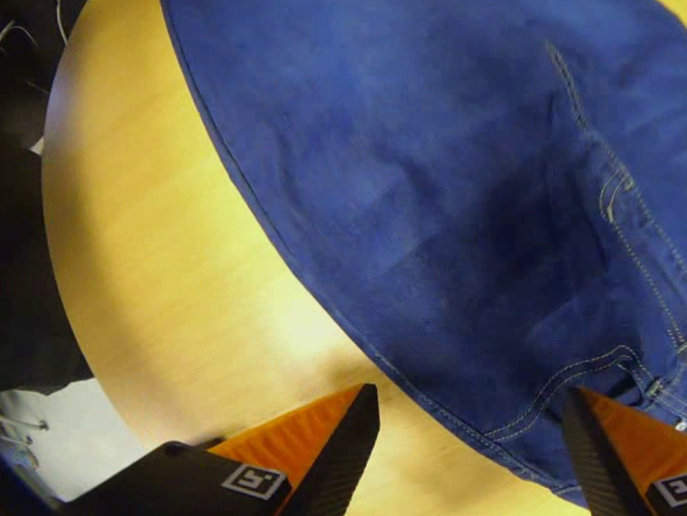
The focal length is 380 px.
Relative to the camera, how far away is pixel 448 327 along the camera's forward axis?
0.554 feet

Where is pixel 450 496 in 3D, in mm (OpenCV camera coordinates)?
(47, 156, 166)

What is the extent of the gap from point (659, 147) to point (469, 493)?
264mm

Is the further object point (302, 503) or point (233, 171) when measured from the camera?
point (233, 171)

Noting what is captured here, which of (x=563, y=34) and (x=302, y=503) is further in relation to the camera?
(x=563, y=34)

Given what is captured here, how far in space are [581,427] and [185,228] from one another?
219 millimetres

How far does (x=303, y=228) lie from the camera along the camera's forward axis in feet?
0.612

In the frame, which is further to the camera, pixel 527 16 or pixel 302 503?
pixel 527 16

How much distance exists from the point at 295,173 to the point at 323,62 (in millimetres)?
82

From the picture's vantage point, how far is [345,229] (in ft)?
0.597

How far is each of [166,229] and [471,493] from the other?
0.243 m

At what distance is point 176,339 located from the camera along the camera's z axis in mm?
200

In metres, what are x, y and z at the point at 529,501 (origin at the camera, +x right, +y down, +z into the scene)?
(0.093, 0.168, 0.156)

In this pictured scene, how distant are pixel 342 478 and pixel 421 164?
159 millimetres

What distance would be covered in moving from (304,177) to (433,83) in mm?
92

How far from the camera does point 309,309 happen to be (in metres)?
0.186

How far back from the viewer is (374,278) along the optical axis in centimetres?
17.8

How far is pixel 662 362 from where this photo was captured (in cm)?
13.9

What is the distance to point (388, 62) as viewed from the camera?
18.8 centimetres

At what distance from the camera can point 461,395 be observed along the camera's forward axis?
16.4 centimetres

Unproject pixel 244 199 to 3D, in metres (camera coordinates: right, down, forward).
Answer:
(-0.055, -0.034, 0.196)
